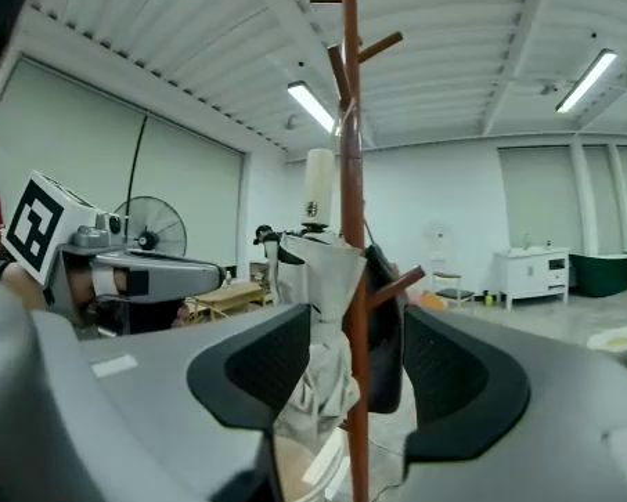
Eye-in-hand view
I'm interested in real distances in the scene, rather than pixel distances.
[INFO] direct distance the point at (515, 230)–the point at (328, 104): 3.33m
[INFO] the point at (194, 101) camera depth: 2.29m
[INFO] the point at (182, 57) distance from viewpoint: 1.49m
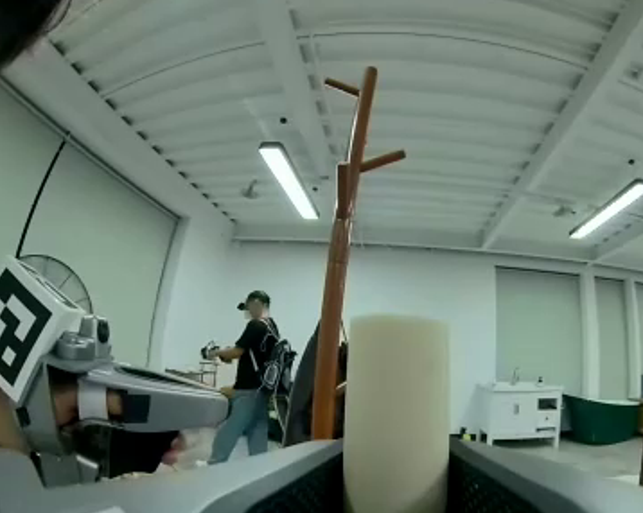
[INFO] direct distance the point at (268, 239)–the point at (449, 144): 2.96m
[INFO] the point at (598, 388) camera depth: 2.17m
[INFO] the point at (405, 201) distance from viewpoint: 3.08m
